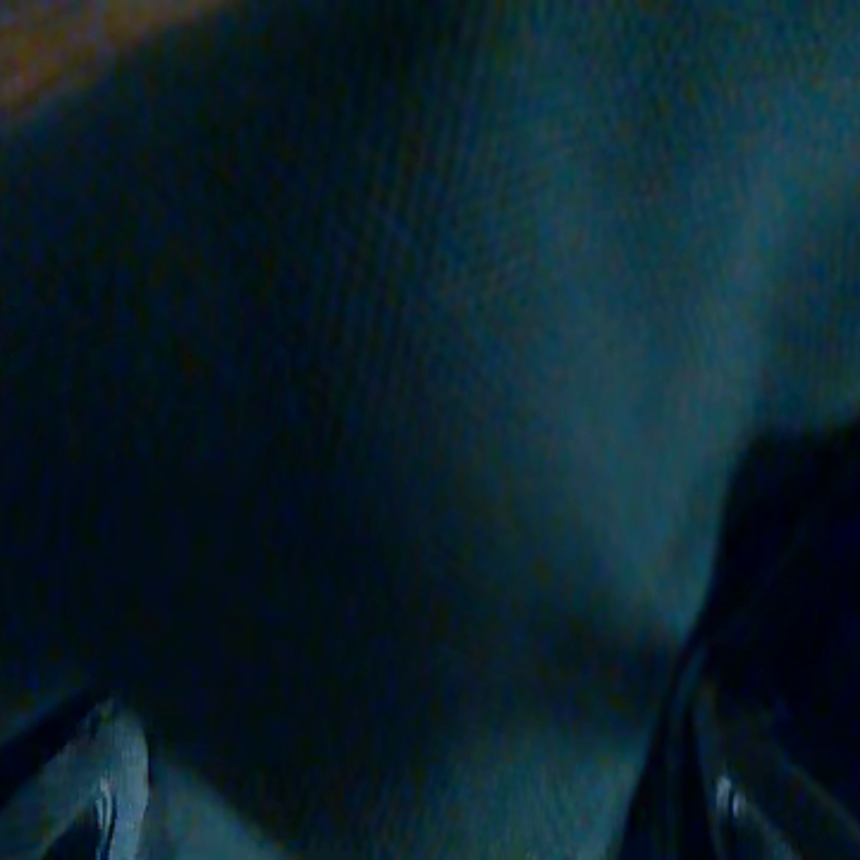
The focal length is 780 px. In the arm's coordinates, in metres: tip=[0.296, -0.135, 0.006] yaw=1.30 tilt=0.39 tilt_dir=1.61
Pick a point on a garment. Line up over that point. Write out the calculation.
Garment: at (385, 297)
Spot straight below the gripper: (374, 633)
Error right in the image ≈ 0.001 m
Error up in the image ≈ 0.047 m
Image right, in the arm's axes = (cos(yaw), sin(yaw)) = (cos(1.30), sin(1.30)) = (0.267, 0.964)
Image up, in the arm's axes = (-sin(yaw), cos(yaw)) = (-0.964, 0.267)
Move = error right × image right + error up × image up = 0.001 × (0.267, 0.964) + 0.047 × (-0.964, 0.267) = (-0.045, 0.014) m
Goal = tip + move = (0.296, -0.135) + (-0.045, 0.014) = (0.251, -0.121) m
Distance to move = √((-0.045)² + 0.014²) = 0.047 m
Lined up already (within 0.02 m)? 0.047 ≥ 0.02, so no
